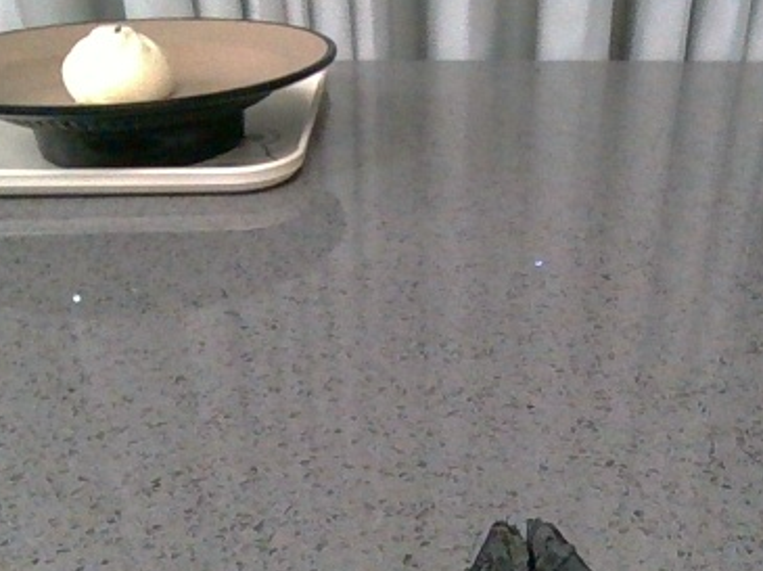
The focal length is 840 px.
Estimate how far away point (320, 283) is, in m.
0.331
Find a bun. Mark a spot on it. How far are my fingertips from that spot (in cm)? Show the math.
Where the fingertips would meet: at (501, 544), depth ≈ 10.0 cm
Bun: at (116, 65), depth ≈ 43.7 cm
Ahead = object depth - fingertip depth = 43.7 - 10.0 = 33.7 cm
Right of the fingertips ≈ -17.7 cm
Down from the fingertips ≈ -17.6 cm
Total distance = sqrt(ahead^2 + right^2 + down^2) = sqrt(33.7^2 + (-17.7)^2 + (-17.6)^2) = 41.9 cm
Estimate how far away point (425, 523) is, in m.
0.212
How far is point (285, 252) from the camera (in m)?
0.357
